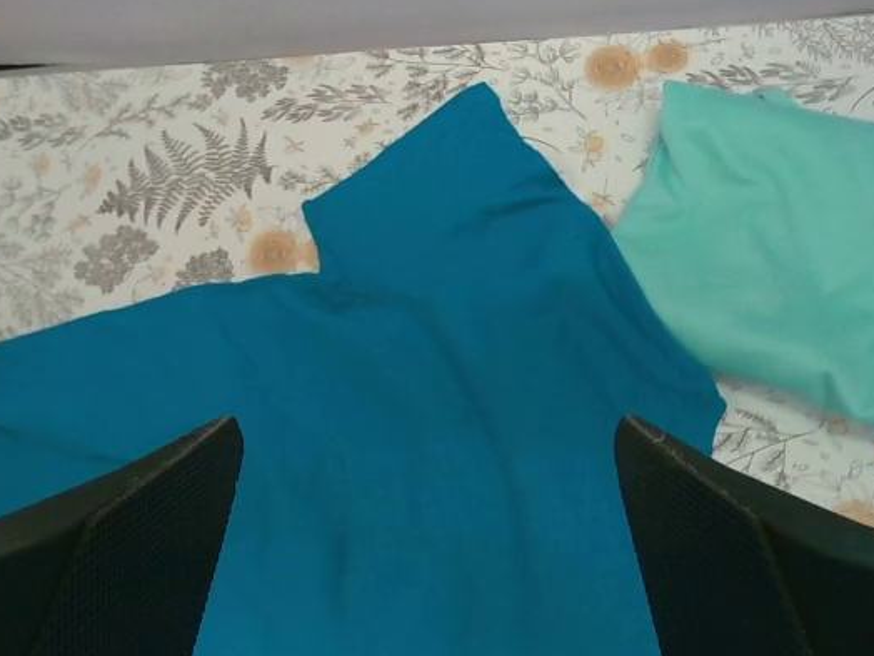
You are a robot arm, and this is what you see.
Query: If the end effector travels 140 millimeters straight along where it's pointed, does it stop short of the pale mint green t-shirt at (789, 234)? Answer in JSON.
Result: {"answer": true}
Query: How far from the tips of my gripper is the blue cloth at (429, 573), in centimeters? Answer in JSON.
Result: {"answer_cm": 29.3}
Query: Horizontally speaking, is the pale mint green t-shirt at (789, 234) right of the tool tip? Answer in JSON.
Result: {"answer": true}
